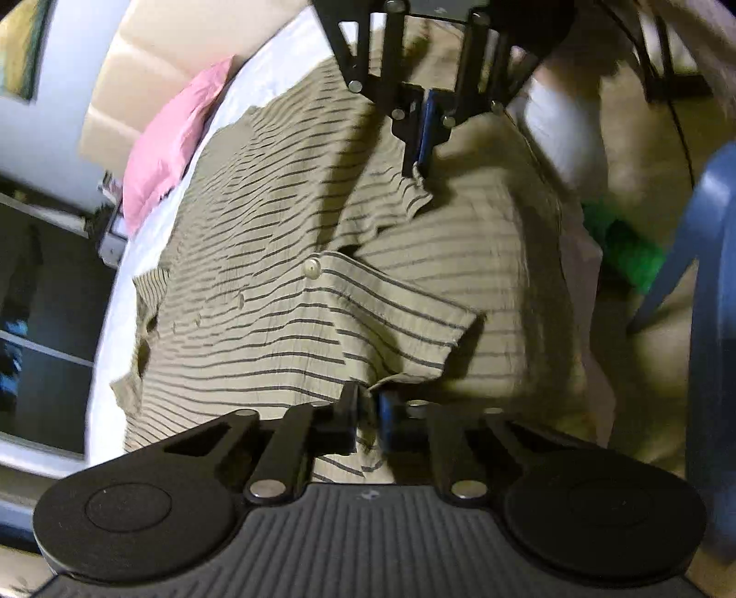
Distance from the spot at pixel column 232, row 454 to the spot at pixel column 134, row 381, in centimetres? 53.8 centimeters
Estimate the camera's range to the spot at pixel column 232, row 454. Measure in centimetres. 6.7 centimeters
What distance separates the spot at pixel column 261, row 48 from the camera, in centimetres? 74.5 centimeters
